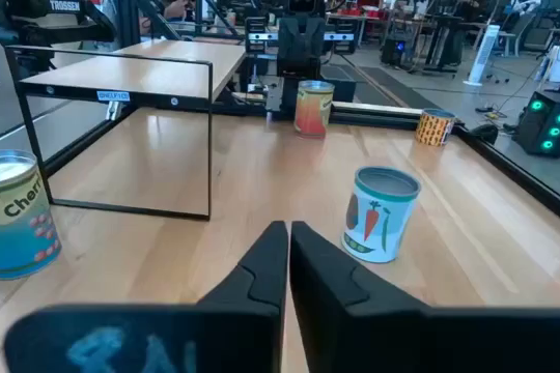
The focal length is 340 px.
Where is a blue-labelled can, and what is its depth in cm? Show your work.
Position in the image: (386, 190)
Edges: (348, 204), (405, 223)
Span in pixels = √((405 − 348)² + (223 − 204)²) = 60 px
Real span ≈ 5.8 cm
Depth = focal length × real span / span in pixels = 340 × 5.8 / 60 = 32.9 cm
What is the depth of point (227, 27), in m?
2.130
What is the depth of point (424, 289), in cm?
32.6
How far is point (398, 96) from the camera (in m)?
3.676
